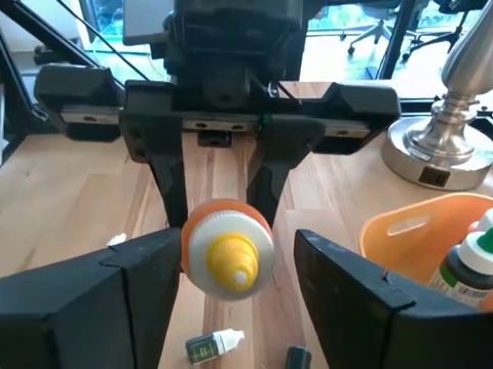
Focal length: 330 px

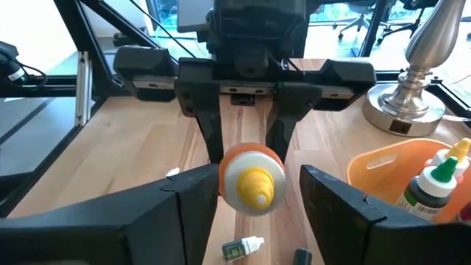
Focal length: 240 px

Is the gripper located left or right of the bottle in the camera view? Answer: left
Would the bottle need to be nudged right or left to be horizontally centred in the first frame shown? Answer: left
